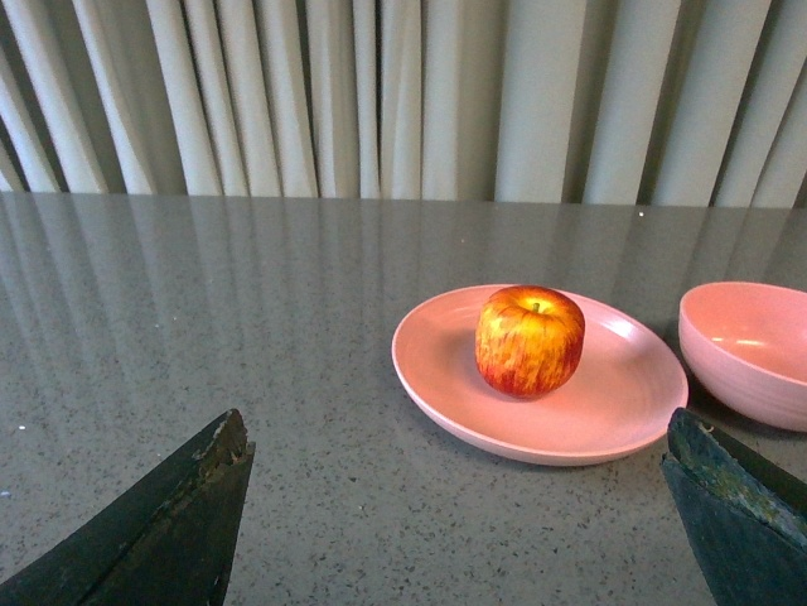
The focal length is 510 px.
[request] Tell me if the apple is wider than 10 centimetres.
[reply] No
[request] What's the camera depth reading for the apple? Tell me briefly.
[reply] Approximately 29.9 centimetres.
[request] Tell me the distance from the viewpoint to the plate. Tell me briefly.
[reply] It's about 32.0 centimetres away.
